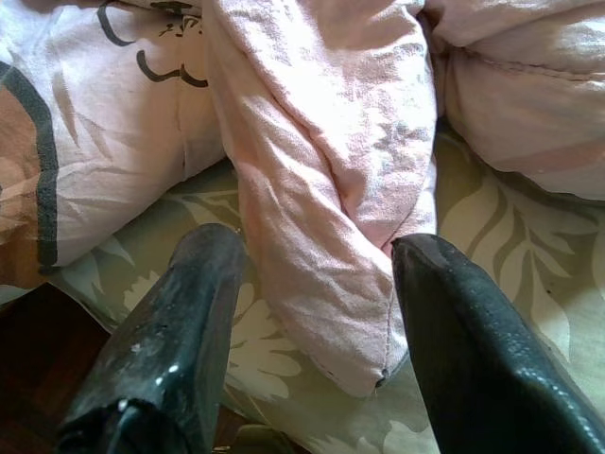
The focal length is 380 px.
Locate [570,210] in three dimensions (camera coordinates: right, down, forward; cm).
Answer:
(13.9, -0.7, 19.2)

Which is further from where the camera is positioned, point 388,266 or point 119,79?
point 119,79

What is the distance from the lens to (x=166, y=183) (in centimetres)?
18.4

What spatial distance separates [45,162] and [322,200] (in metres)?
0.140

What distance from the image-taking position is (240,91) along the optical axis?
0.138m

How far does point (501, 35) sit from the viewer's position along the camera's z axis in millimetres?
151

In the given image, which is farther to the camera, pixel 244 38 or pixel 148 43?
pixel 148 43

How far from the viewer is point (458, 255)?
0.081 meters

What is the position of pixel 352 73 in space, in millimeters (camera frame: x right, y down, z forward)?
(20, -57, 143)

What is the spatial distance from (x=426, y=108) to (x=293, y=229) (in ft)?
0.245

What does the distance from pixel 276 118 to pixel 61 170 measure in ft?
0.377

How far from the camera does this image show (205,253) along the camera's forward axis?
0.080 meters

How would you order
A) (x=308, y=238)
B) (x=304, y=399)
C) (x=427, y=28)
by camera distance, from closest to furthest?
(x=308, y=238) → (x=427, y=28) → (x=304, y=399)

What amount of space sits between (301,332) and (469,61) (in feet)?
0.448

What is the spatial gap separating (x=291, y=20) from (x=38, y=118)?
134 mm

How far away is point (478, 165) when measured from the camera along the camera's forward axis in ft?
0.649

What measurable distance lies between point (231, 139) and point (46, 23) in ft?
0.470

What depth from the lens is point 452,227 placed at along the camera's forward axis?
190mm

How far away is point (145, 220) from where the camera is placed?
0.198 m

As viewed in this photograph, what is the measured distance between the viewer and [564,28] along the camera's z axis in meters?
0.145

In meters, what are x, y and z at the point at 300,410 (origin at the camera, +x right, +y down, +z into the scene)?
(0.000, 0.100, 0.202)

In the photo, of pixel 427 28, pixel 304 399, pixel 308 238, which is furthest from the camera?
pixel 304 399
